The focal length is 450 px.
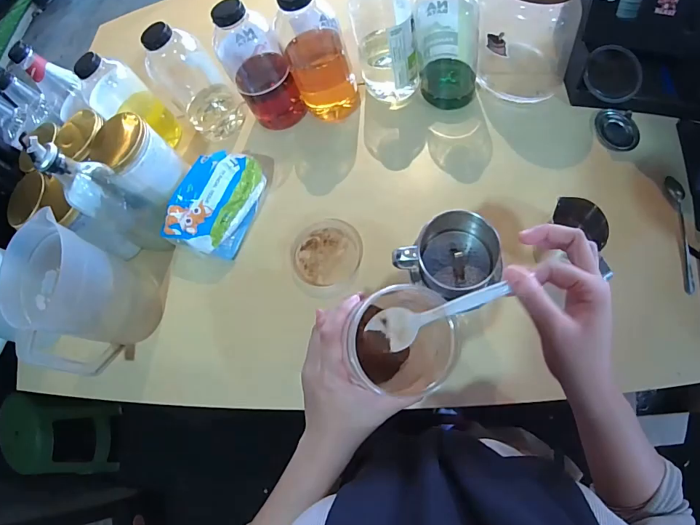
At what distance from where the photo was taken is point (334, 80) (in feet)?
1.937

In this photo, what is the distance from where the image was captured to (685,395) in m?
0.990

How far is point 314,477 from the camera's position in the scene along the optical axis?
38.7 centimetres

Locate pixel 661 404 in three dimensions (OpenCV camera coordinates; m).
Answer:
(0.884, 0.385, 0.993)

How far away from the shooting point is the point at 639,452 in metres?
0.300

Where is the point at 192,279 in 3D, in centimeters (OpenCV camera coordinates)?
(-22.7, 2.1, 61.7)

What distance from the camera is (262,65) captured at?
564 millimetres

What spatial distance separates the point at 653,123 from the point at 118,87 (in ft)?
2.661

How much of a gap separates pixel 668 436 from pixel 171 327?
1249mm

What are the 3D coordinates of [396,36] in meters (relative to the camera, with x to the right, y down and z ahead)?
(0.056, -0.282, 0.505)

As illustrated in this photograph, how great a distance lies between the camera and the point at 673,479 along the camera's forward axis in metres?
0.305

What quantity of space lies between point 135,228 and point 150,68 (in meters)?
0.234

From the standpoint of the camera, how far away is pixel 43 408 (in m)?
1.258

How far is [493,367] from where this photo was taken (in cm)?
50.8

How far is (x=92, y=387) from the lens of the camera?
0.608 m
